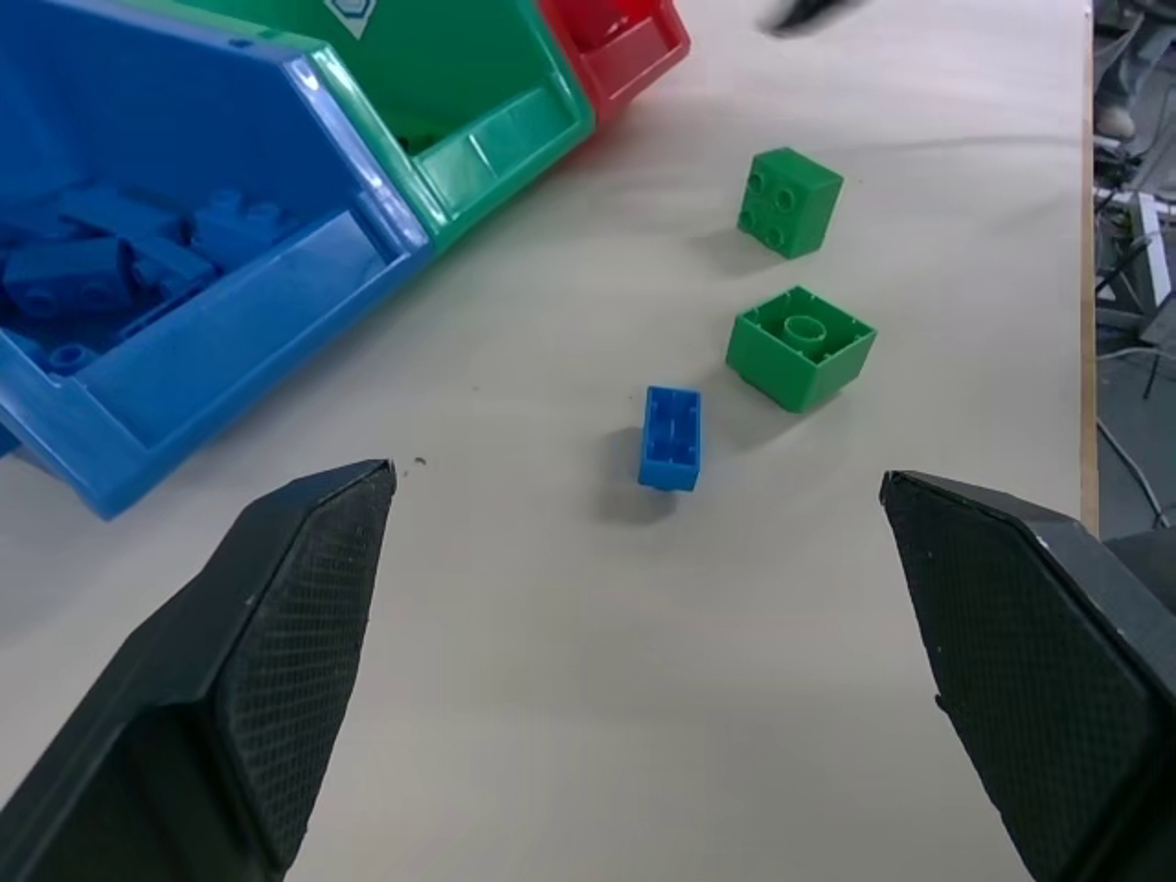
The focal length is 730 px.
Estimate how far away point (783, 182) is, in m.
0.27
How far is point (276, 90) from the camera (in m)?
0.21
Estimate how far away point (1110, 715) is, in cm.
6.1
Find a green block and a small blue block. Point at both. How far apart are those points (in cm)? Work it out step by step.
Green block: at (798, 348), depth: about 21.4 cm
Small blue block: at (671, 440), depth: about 19.3 cm
Difference across the image: about 4.8 cm
Depth difference = 21.4 - 19.3 = 2.1 cm
Distance = sqrt(difference across the image^2 + depth difference^2) = sqrt(4.8^2 + 2.1^2) = 5.2 cm
